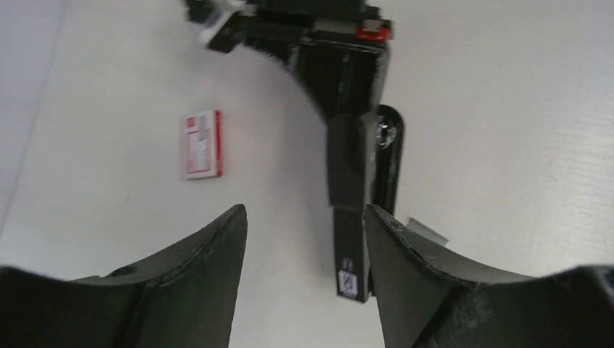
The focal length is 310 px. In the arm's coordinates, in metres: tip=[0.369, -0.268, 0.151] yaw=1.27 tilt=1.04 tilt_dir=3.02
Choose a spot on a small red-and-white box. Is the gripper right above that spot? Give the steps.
Small red-and-white box: at (201, 122)
Spot straight below the gripper: (334, 213)
Error right in the picture ≈ -0.147 m
Error up in the picture ≈ 0.093 m
Picture right, in the arm's axes = (cos(yaw), sin(yaw)) = (cos(1.27), sin(1.27)) = (0.296, 0.955)
Picture up, in the arm's axes = (-sin(yaw), cos(yaw)) = (-0.955, 0.296)
Move = error right · picture right + error up · picture up = -0.147 · (0.296, 0.955) + 0.093 · (-0.955, 0.296) = (-0.132, -0.113) m
Target = tip + move = (0.369, -0.268) + (-0.132, -0.113) = (0.237, -0.381) m
Distance to move = √((-0.132)² + (-0.113)²) = 0.174 m
Lined up (within 0.02 m)? 0.174 ≥ 0.02, so no
